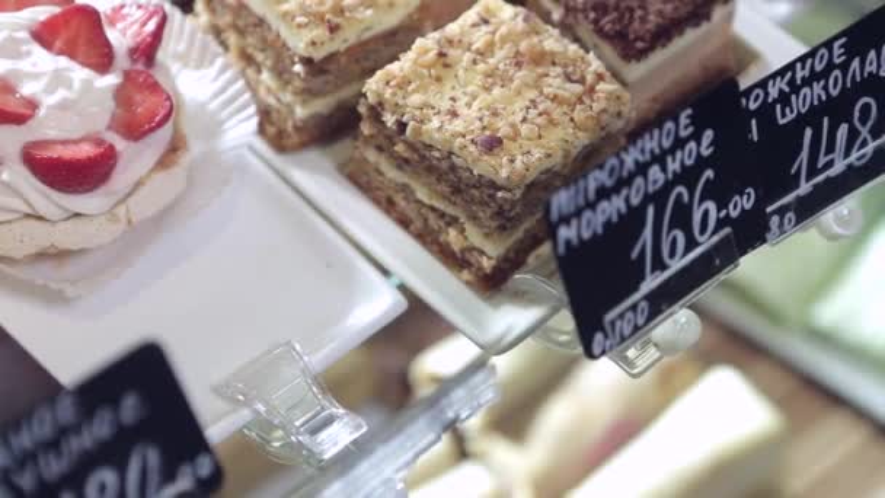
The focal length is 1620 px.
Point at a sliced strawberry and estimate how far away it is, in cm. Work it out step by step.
Location: (70, 163)
Edges: (22, 157), (115, 165)
Size in the image = sqrt((115 - 22)^2 + (165 - 157)^2) = 93 px
Real size ≈ 3.1 cm
Distance from the camera = focal length * real size / size in the image = 1620 * 3.1 / 93 = 54.0 cm
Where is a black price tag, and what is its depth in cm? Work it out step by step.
Location: (658, 222)
Edges: (577, 321), (740, 105)
Size in the image = sqrt((740 - 577)^2 + (321 - 105)^2) = 271 px
Real size ≈ 8.2 cm
Distance from the camera = focal length * real size / size in the image = 1620 * 8.2 / 271 = 49.0 cm
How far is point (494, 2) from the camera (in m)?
0.60
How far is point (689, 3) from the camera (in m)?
0.62
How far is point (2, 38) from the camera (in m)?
0.55
